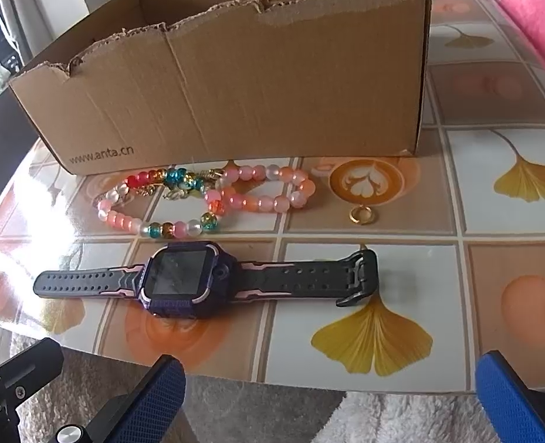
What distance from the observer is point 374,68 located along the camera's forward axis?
179mm

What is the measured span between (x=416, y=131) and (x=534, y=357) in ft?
0.483

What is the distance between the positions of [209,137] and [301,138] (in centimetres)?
6.3

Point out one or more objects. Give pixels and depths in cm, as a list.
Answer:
- watch (205, 278): 18.0 cm
- bench (528, 219): 16.9 cm
- cardboard box (252, 78): 19.9 cm

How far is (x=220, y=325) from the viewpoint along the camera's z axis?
0.178 meters

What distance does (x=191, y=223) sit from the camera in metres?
0.218

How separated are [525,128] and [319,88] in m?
0.157

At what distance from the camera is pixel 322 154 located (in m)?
0.237

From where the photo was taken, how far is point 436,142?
223mm

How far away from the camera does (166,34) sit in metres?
0.180

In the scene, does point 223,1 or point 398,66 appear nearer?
point 398,66

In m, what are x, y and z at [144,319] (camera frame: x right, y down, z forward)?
(-0.074, 0.053, 0.192)

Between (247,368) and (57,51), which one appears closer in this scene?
(247,368)

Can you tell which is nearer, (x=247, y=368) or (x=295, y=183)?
(x=247, y=368)

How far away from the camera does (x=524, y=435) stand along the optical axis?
0.063m

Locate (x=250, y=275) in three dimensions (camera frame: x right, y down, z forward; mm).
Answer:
(-12, 27, 185)

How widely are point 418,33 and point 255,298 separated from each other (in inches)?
6.27

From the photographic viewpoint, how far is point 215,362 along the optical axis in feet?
0.546
